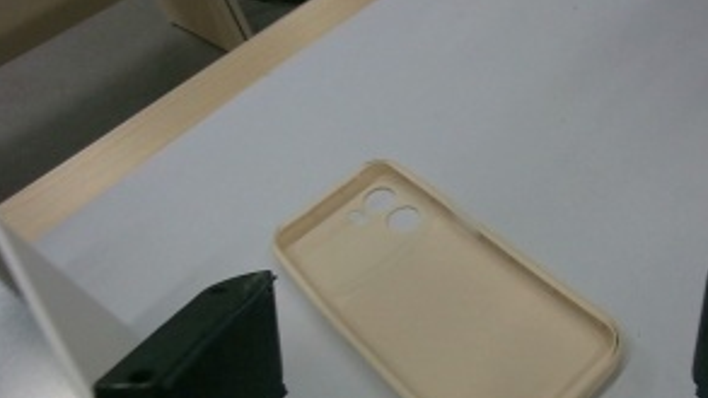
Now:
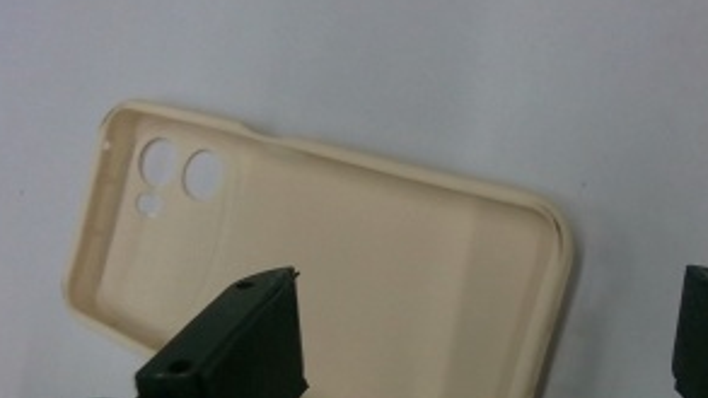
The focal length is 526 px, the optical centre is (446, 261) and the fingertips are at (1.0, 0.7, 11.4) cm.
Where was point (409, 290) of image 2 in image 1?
[498, 339]
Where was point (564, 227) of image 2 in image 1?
[620, 345]
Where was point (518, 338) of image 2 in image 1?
[558, 397]
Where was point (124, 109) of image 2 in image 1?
[383, 163]
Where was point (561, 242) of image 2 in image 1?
[614, 352]
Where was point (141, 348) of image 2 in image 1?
[307, 289]
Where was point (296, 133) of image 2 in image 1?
[480, 223]
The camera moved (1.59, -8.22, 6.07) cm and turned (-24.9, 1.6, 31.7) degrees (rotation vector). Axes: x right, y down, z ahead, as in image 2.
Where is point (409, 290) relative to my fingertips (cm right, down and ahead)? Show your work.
In image 1: (498, 339)
Lens distortion: small
With the camera's turn undone = (498, 339) rotated by (24.9, -1.6, -31.7) degrees = (456, 80)
Shift in y = 80 - 290 = -210 px
Pixels from centre = 80 - 261 = -181 px
Depth = (focal length · move down - pixels from centre · move ahead) / shift = (526 · (-8.22) - (-181) · 6.07) / (-210) = (-4323.72 - (-1098.67)) / (-210) = -3225.05 / (-210) = 15.4 cm
Right of the camera = (x - centre x) · depth / focal length = (409 - 446) · 15.4 / 526 = -1.1 cm
Down from the camera = (y - centre y) · depth / focal length = (290 - 261) · 15.4 / 526 = 0.8 cm
From the fingertips = (right, down, depth) - fingertips = (-1.1, 0.8, 15.4) - (1.0, 0.7, 11.4) = (-2.1, 0.1, 4.0) cm
Between the fingers? no
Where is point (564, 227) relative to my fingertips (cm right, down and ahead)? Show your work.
In image 1: (620, 345)
Lens distortion: small
With the camera's turn undone = (620, 345) rotated by (24.9, -1.6, -31.7) degrees = (569, 16)
Shift in y = 16 - 227 = -211 px
Pixels from centre = 16 - 261 = -245 px
Depth = (focal length · move down - pixels from centre · move ahead) / shift = (526 · (-8.22) - (-245) · 6.07) / (-211) = (-4323.72 - (-1487.15)) / (-211) = -2836.57 / (-211) = 13.4 cm
Right of the camera = (x - centre x) · depth / focal length = (564 - 446) · 13.4 / 526 = 3.0 cm
Down from the camera = (y - centre y) · depth / focal length = (227 - 261) · 13.4 / 526 = -0.9 cm
From the fingertips = (right, down, depth) - fingertips = (3.0, -0.9, 13.4) - (1.0, 0.7, 11.4) = (2.0, -1.6, 2.0) cm
Between the fingers? no
